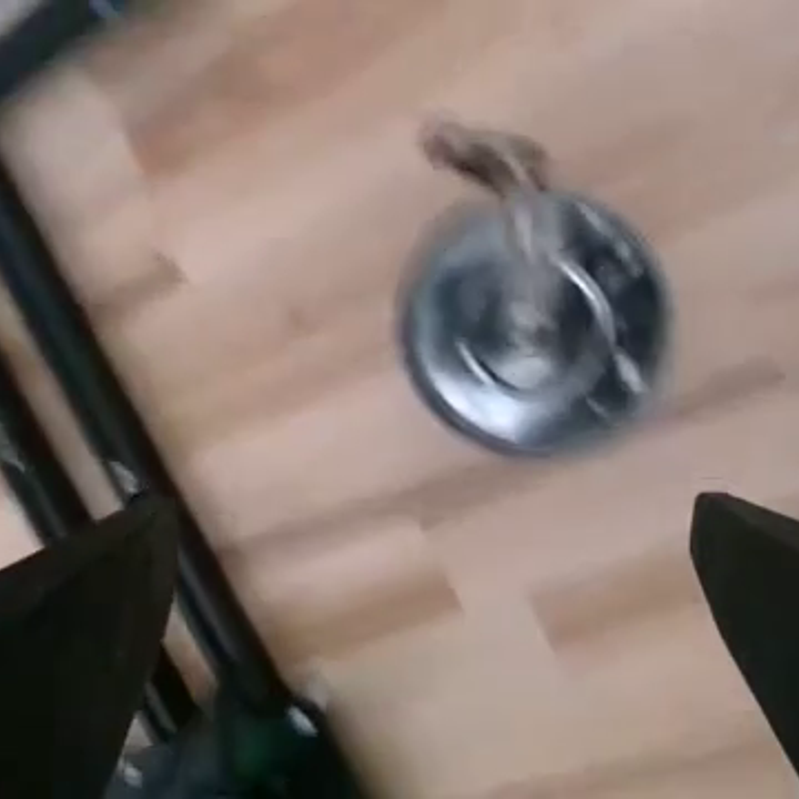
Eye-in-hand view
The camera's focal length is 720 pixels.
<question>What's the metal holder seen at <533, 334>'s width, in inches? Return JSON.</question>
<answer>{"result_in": 2.7}</answer>
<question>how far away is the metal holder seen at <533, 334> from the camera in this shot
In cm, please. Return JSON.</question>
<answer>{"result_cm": 20.1}</answer>
